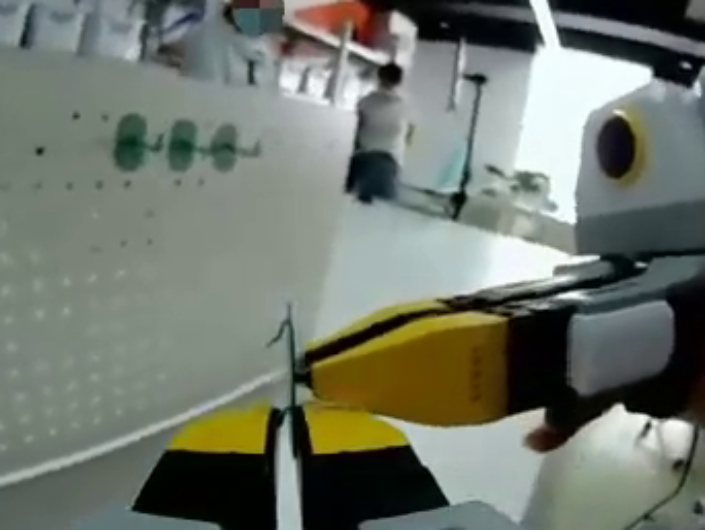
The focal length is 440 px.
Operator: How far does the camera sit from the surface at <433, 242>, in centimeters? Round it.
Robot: Maybe 156 cm.
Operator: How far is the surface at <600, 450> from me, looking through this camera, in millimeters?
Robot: The depth is 535 mm.
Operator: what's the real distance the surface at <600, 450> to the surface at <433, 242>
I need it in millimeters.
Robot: Approximately 1086 mm.
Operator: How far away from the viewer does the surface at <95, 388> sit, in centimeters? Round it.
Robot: Roughly 35 cm.
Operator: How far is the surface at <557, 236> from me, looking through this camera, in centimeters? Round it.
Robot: Its depth is about 298 cm.
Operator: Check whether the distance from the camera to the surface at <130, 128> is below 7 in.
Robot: No.
